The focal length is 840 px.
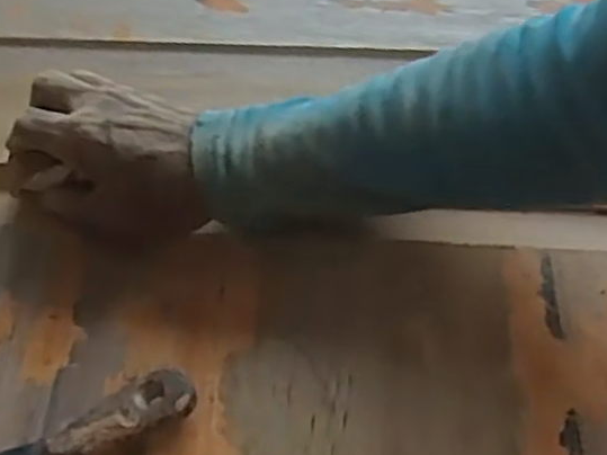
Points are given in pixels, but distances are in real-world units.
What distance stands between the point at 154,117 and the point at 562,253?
0.25 m

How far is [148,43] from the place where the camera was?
606 mm

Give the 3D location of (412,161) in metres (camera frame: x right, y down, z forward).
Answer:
(0.057, -0.034, 0.436)

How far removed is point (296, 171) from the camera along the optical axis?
0.44m

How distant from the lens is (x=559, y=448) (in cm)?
42.6

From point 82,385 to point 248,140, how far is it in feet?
0.51

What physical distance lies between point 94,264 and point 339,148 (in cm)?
16.1

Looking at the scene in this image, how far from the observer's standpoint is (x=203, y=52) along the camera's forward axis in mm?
600

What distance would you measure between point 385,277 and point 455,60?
0.13m

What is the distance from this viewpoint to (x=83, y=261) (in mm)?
490

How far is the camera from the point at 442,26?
0.60 metres

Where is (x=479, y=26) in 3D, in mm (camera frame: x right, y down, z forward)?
(128, -147, 605)

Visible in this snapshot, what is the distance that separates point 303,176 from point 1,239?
0.19 meters

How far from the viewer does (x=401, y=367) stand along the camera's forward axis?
450 mm

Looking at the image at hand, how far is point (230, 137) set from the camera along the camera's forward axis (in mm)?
450

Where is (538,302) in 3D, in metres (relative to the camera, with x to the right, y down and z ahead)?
(0.133, 0.042, 0.476)

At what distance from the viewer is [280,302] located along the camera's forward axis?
46.8 centimetres

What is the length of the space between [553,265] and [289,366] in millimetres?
166
